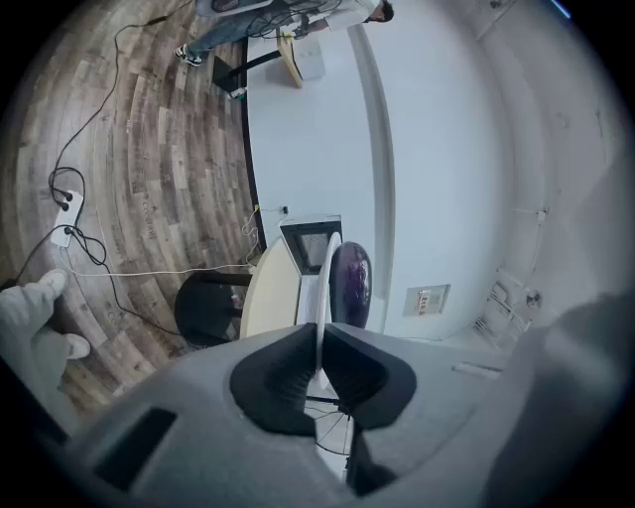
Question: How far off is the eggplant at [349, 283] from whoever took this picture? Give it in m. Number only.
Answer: 0.137

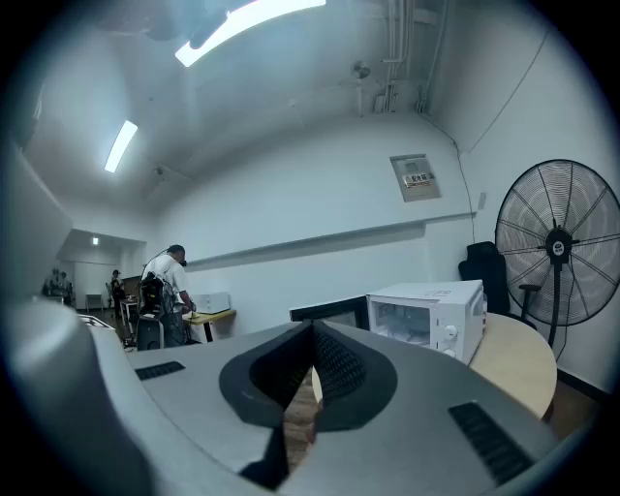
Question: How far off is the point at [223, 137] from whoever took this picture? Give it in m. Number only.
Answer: 1.623

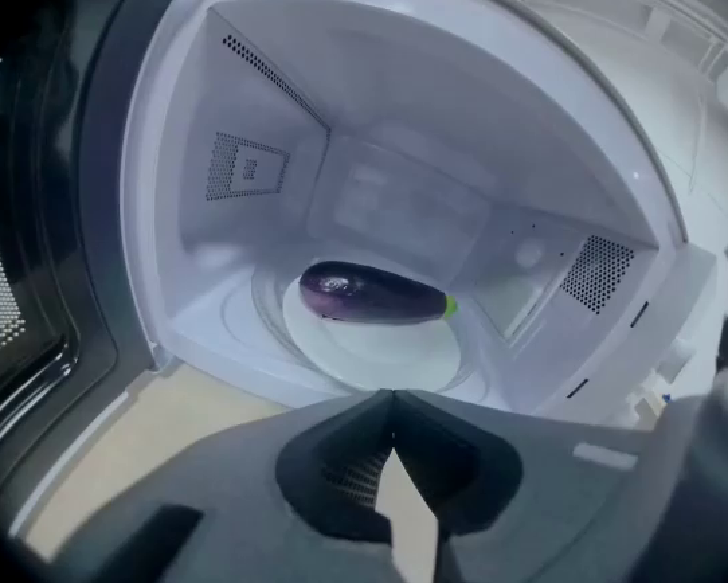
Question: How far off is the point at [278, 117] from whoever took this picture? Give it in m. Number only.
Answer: 0.151

